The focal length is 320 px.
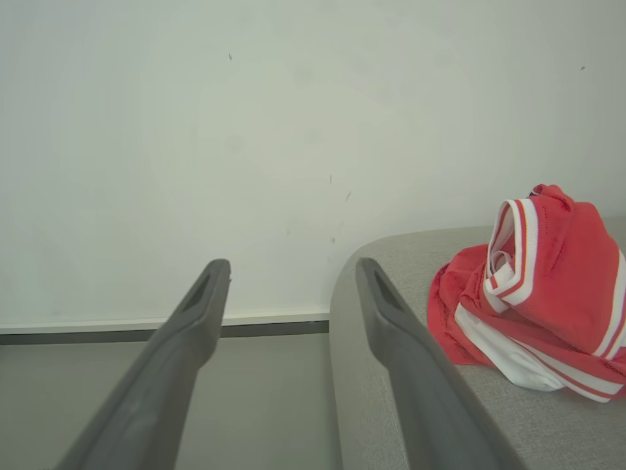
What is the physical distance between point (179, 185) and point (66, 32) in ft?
0.910

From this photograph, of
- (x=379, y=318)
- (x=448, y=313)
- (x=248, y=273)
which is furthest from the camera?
(x=248, y=273)

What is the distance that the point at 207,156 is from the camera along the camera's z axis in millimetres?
564

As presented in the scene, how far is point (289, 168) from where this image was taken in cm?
57.4

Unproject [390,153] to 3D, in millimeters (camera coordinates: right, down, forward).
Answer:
(135, -143, 565)

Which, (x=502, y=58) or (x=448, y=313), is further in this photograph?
(x=502, y=58)

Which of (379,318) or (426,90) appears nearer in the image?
(379,318)

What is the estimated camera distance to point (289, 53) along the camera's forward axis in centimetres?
49.9

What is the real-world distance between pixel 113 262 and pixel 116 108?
12.27 inches

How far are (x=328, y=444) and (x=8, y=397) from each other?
701mm

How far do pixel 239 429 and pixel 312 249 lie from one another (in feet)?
1.215

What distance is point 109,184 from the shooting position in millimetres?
582

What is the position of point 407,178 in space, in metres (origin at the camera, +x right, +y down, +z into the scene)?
(0.172, -0.102, 0.584)

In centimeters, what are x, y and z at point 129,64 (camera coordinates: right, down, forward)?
(-28.9, -26.9, 50.1)

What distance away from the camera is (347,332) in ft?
1.277

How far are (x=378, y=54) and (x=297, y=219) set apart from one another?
29.9 centimetres

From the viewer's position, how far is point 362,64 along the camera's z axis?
0.505 meters

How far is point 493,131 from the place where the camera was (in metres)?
0.549

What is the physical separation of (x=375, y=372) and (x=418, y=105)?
42.8 cm

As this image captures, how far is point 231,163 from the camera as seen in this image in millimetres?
569

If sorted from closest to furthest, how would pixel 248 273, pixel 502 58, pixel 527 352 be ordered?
pixel 527 352 < pixel 502 58 < pixel 248 273

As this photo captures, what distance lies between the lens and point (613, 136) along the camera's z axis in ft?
1.801

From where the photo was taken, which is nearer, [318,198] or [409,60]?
[409,60]
